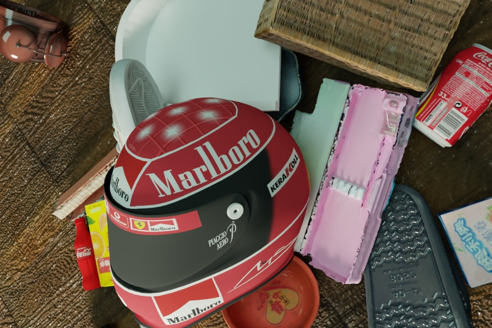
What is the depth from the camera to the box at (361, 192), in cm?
62.5
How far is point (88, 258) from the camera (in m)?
0.81
